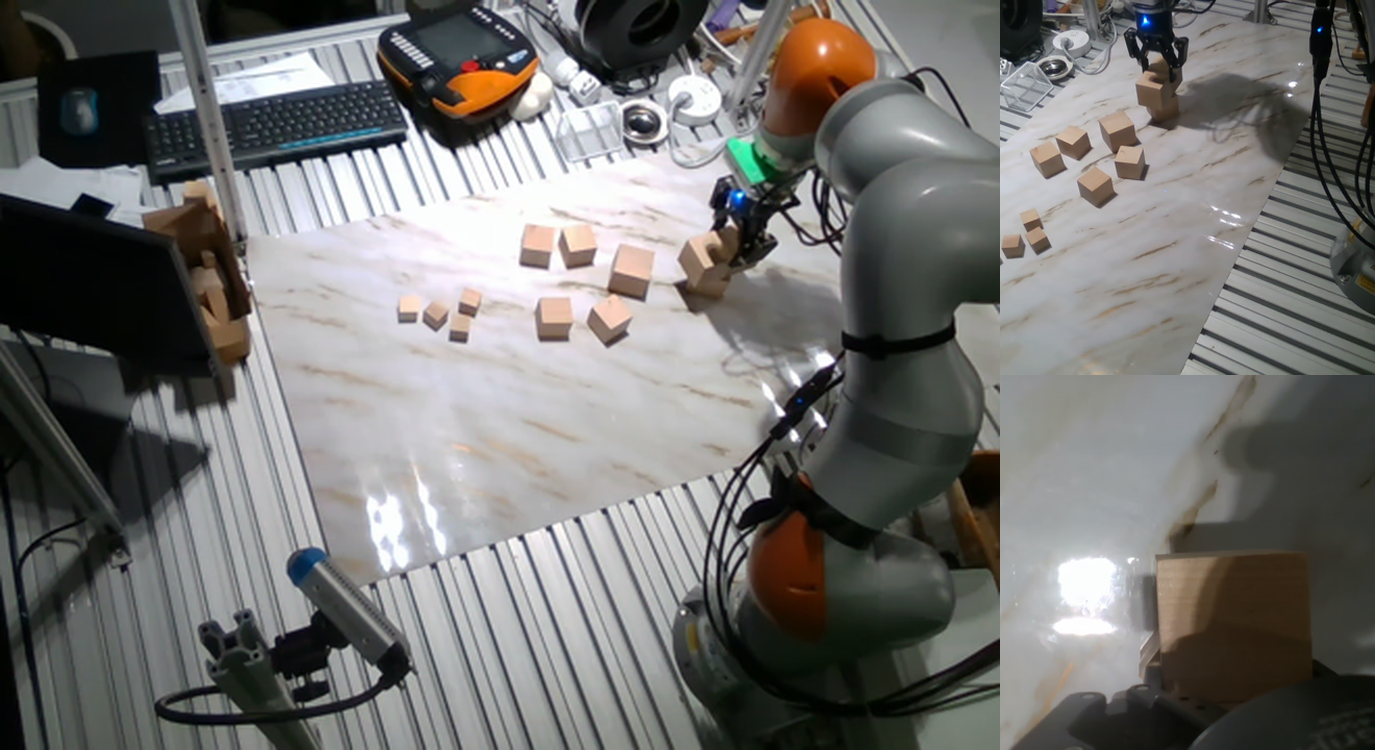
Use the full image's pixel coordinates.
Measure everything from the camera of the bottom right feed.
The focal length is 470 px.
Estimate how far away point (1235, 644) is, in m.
0.191
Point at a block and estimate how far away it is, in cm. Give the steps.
Pixel: (1231, 625)
Endpoints: (1159, 631), (1309, 626)
Span in the image = sqrt((1309 - 1159)**2 + (631 - 626)**2) = 150 px
Physical span ~ 6.0 cm
Depth = focal length * physical span / span in the image = 470 * 6.0 / 150 = 18.8 cm
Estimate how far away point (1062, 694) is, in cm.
30.9
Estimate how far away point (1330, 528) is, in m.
0.303
